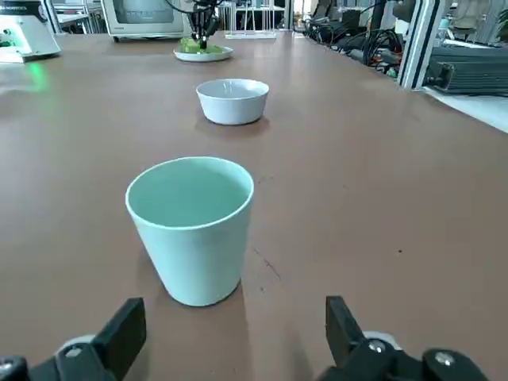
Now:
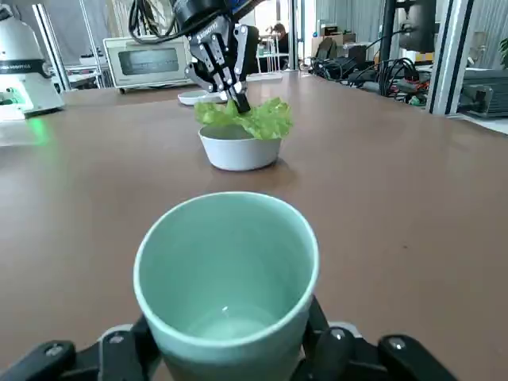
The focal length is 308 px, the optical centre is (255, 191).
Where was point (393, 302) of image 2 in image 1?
[325, 216]
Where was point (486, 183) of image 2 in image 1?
[419, 146]
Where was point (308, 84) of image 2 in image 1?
[300, 47]
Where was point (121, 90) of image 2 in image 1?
[115, 38]
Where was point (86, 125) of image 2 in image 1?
[87, 74]
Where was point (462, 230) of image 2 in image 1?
[388, 177]
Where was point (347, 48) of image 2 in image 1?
[341, 12]
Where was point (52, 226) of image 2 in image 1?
[79, 159]
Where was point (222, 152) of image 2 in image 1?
[214, 108]
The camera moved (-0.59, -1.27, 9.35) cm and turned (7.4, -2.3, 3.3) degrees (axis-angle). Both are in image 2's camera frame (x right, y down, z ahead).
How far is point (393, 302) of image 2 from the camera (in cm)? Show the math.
Match in image 1: (325, 216)
Lens distortion: small
Without the rotation = (325, 216) rotated by (-7.4, 2.3, -3.3) degrees = (342, 253)
Disparity in x = 342 − 393 = -51 px
Pixels from centre = 342 − 255 = 87 px
Depth = (focal length × move right − pixels from centre × move ahead) ÷ disparity = (308 × (-0.59) − 87 × 9.35) ÷ (-51) = (-181.72 − 813.45) ÷ (-51) = -995.17 ÷ (-51) = 19.5 cm
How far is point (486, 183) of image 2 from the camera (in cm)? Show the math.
Match in image 1: (419, 146)
Lens distortion: small
Without the rotation = (419, 146) rotated by (-7.4, 2.3, -3.3) degrees = (431, 176)
Disparity in x = 431 − 486 = -55 px
Pixels from centre = 431 − 255 = 176 px
Depth = (focal length × move right − pixels from centre × move ahead) ÷ disparity = (308 × (-0.59) − 176 × 9.35) ÷ (-55) = (-181.72 − 1645.6) ÷ (-55) = -1827.32 ÷ (-55) = 33.2 cm
